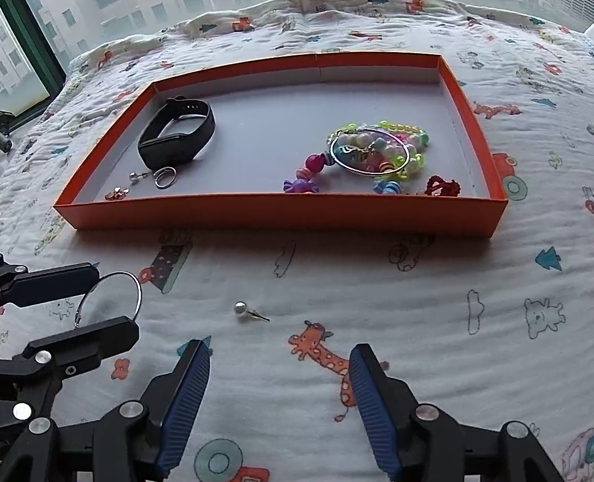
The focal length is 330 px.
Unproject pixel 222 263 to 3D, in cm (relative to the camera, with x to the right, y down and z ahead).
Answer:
(-4.1, 1.2, 17.6)

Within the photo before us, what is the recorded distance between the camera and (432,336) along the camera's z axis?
0.431 ft

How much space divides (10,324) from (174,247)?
163mm

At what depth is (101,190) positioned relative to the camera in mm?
246

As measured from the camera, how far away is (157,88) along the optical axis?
31.0 cm

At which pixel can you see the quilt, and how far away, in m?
[487,344], 0.123 m

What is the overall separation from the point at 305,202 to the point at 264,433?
107mm

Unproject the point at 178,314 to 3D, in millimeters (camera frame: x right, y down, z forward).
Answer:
(-62, 38, 160)

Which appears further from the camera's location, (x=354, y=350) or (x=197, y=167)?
(x=197, y=167)

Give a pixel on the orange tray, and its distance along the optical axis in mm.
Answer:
[286,215], 169 mm

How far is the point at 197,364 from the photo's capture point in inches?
4.07

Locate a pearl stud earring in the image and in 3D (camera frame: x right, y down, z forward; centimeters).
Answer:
[247,311], at (-2.4, 3.4, 15.4)

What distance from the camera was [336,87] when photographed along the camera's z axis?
27.4 cm

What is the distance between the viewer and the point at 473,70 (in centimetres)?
27.3

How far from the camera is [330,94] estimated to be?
0.267 m

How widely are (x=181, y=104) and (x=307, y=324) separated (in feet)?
0.813

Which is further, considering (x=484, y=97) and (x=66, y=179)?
(x=66, y=179)

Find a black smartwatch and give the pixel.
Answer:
(178, 136)

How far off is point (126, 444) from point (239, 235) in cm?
13.8

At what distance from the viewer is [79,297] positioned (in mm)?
179

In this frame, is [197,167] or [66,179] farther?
[66,179]
